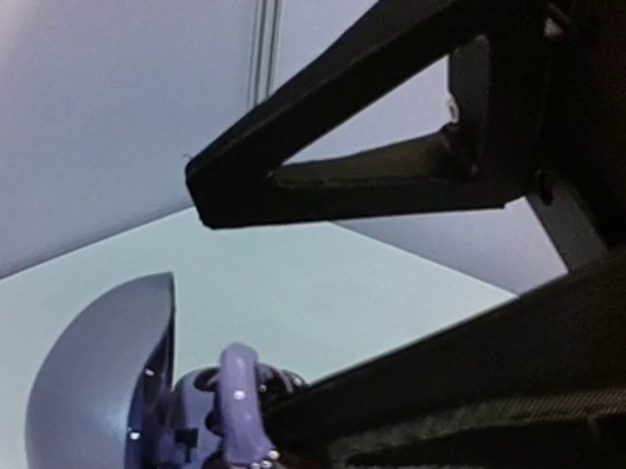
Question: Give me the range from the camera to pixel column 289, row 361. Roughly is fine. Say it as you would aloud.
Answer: fifty-six centimetres

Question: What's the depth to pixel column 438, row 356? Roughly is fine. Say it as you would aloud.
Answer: six centimetres

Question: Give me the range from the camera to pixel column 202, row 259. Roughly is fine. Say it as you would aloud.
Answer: seventy-three centimetres

